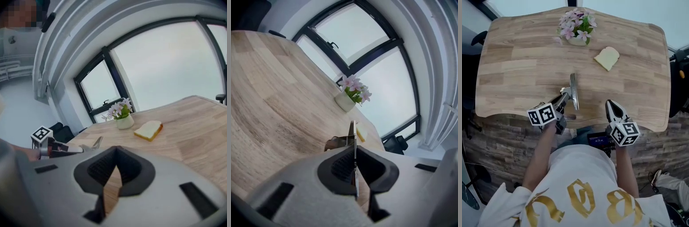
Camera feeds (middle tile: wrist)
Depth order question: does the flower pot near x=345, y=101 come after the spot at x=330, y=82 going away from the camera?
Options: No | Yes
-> No
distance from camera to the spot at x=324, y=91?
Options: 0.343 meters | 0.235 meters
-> 0.343 meters
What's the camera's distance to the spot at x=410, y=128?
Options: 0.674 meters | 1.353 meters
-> 1.353 meters
